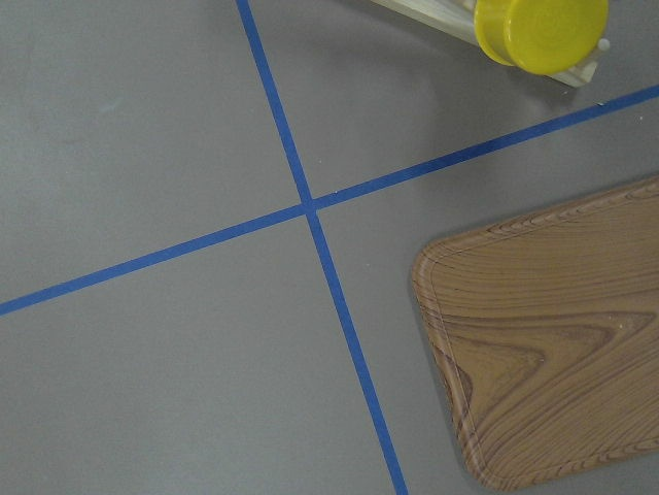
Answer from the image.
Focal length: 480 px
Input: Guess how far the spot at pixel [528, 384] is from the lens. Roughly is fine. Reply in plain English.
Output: The depth of the spot at pixel [528, 384] is 40 cm.
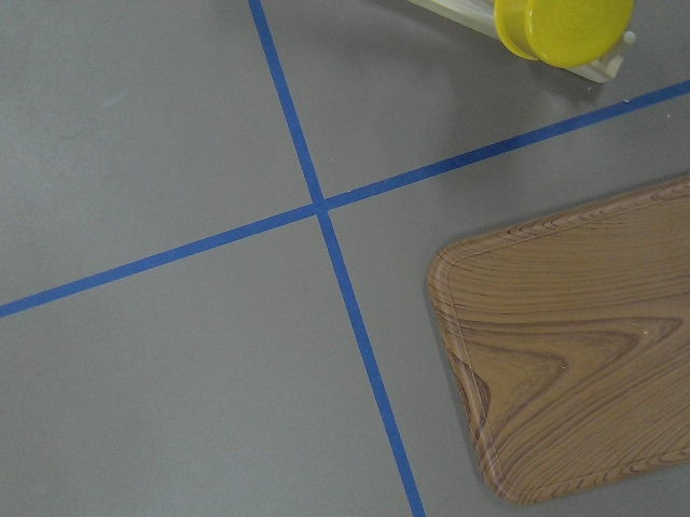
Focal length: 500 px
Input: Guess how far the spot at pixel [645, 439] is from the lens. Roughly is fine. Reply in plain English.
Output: The depth of the spot at pixel [645, 439] is 40 cm.
